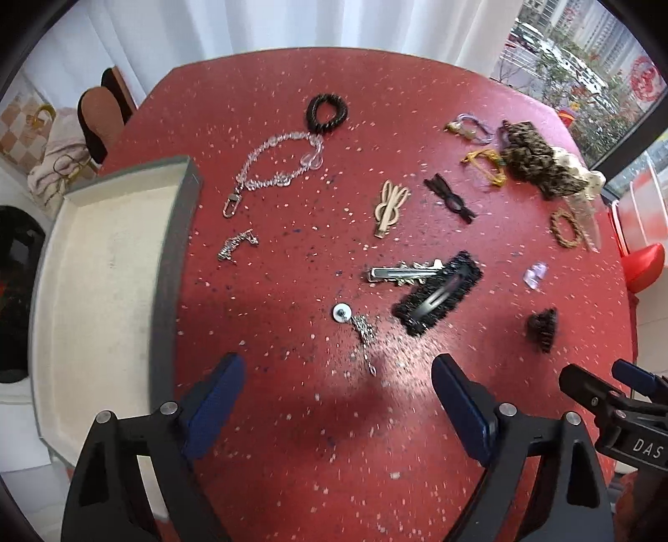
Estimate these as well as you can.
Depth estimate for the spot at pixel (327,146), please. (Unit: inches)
It's roughly 8.4 inches from the lens.
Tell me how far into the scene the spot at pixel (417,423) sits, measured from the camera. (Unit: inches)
6.2 inches.
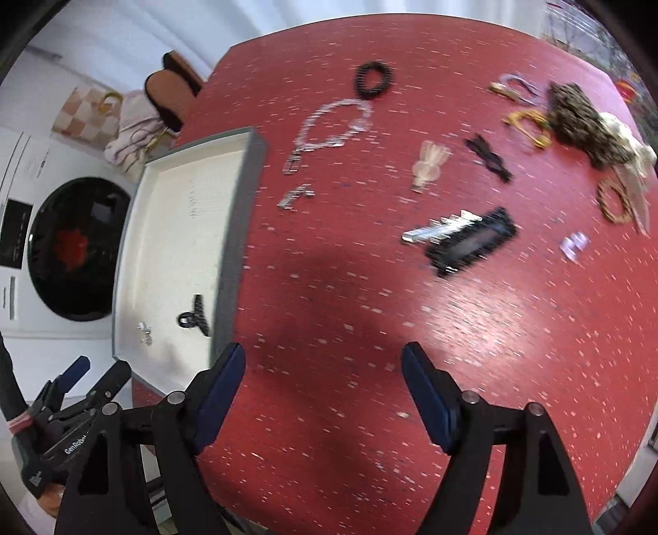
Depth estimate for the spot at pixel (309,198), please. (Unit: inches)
It's roughly 8.6 inches from the lens.
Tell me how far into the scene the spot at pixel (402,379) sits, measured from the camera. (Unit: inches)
7.0 inches.
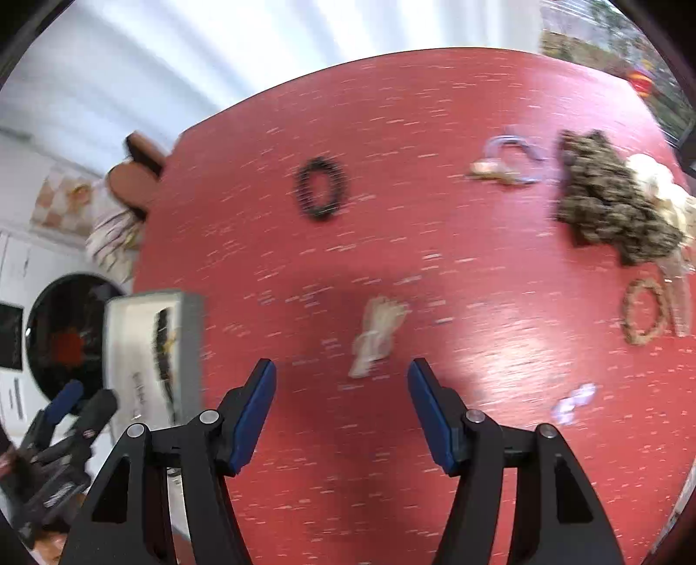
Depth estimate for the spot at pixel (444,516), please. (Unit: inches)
It's roughly 5.2 inches from the lens.
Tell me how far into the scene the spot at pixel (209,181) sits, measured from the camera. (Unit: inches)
11.1 inches.
